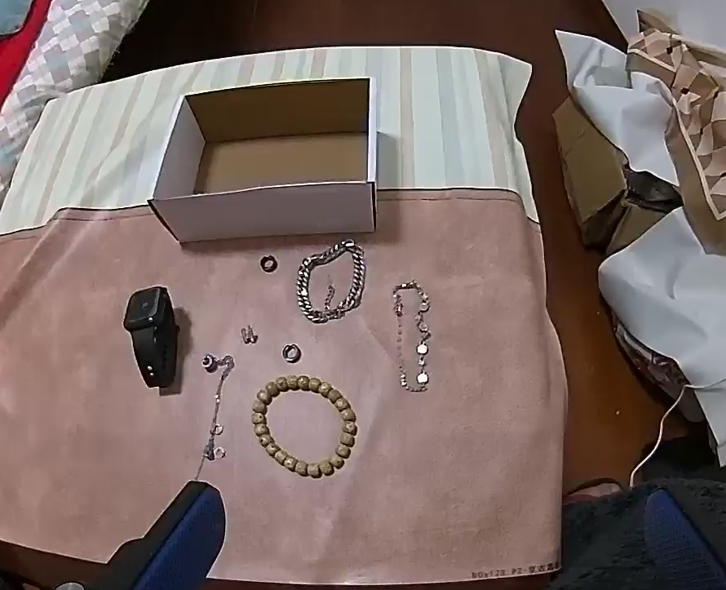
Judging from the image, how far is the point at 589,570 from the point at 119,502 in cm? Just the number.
35.3

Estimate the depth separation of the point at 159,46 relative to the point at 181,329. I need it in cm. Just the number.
85.4

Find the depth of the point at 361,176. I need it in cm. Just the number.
45.0

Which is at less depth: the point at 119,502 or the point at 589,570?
point at 589,570

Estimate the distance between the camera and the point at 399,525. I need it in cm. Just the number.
33.0

